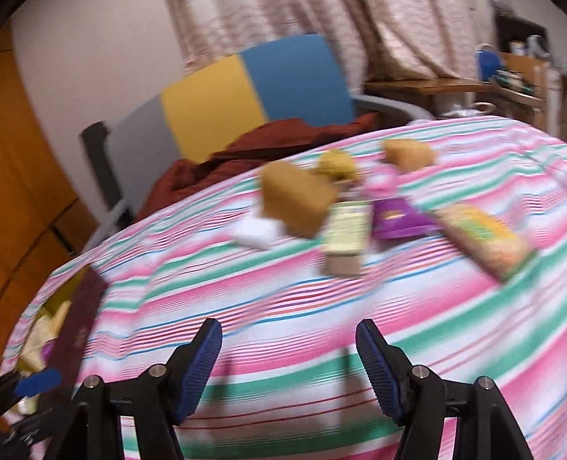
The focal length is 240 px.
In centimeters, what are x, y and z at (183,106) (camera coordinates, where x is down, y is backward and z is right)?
(-53.9, -89.1, -42.3)

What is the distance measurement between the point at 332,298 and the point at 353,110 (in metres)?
1.002

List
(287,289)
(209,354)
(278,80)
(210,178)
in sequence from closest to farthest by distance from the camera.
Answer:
(209,354), (287,289), (210,178), (278,80)

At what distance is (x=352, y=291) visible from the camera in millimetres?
179

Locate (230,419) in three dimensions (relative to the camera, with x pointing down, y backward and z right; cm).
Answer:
(12.4, -12.3, -3.7)

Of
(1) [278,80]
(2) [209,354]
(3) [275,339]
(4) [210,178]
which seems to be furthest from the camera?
(1) [278,80]

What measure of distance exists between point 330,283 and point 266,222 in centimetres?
10.9

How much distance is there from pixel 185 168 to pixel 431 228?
66.0cm

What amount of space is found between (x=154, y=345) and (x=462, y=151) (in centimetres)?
49.1

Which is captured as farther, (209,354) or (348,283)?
(348,283)

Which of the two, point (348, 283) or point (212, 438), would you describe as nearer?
point (212, 438)

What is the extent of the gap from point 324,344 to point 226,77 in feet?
3.458

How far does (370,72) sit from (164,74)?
3.546 ft

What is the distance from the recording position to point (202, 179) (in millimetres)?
659

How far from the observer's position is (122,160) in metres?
0.955

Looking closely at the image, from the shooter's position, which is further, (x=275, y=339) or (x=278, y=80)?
(x=278, y=80)

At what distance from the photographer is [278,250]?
255 mm

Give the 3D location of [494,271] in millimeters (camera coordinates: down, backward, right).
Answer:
(26, -135, 165)

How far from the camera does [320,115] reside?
0.950 meters

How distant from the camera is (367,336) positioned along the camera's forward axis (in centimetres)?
9.3

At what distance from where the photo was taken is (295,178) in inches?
9.69

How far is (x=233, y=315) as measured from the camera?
0.654 ft

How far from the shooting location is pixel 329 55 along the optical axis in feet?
2.821
